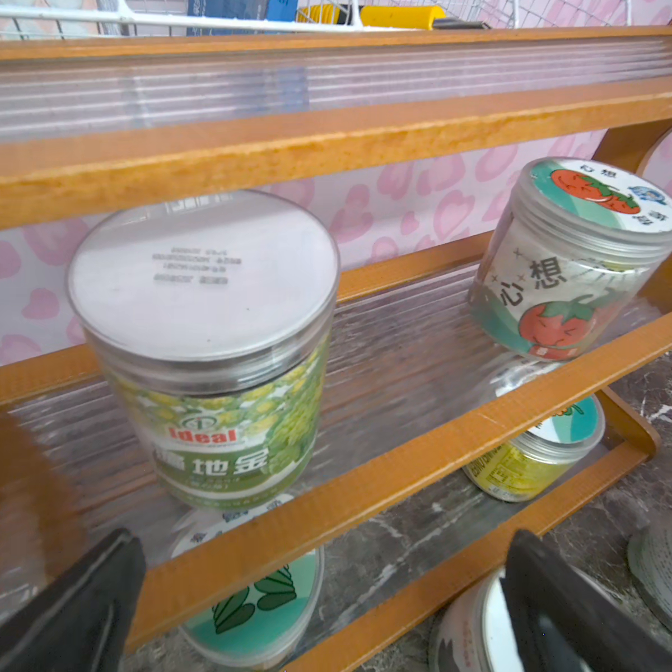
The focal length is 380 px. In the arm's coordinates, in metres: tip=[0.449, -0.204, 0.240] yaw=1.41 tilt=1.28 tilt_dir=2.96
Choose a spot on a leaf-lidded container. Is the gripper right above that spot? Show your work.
Leaf-lidded container: pixel (259, 604)
Going straight down, the gripper lands at: (311, 615)
Gap right in the image: about -0.024 m
Gap up in the image: about 0.015 m
Image right, in the arm's axes = (cos(yaw), sin(yaw)) = (cos(1.41), sin(1.41)) = (0.160, 0.987)
Image up, in the arm's axes = (-sin(yaw), cos(yaw)) = (-0.987, 0.160)
Move = gap right * image right + gap up * image up = -0.024 * (0.160, 0.987) + 0.015 * (-0.987, 0.160) = (-0.019, -0.021) m
Goal = tip + move = (0.449, -0.204) + (-0.019, -0.021) = (0.430, -0.225) m
Length of the move = sqrt((-0.019)^2 + (-0.021)^2) = 0.028 m
Lined up (within 0.02 m)? 0.028 >= 0.02, so no
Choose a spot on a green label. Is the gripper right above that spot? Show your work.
Green label: pixel (237, 446)
Going straight down, the gripper lands at: (311, 615)
Gap right in the image: about -0.026 m
Gap up in the image: about 0.032 m
Image right, in the arm's axes = (cos(yaw), sin(yaw)) = (cos(1.41), sin(1.41)) = (0.160, 0.987)
Image up, in the arm's axes = (-sin(yaw), cos(yaw)) = (-0.987, 0.160)
Move = gap right * image right + gap up * image up = -0.026 * (0.160, 0.987) + 0.032 * (-0.987, 0.160) = (-0.036, -0.021) m
Goal = tip + move = (0.449, -0.204) + (-0.036, -0.021) = (0.413, -0.225) m
Length of the move = sqrt((-0.036)^2 + (-0.021)^2) = 0.042 m
Lined up (within 0.02 m)? 0.042 >= 0.02, so no
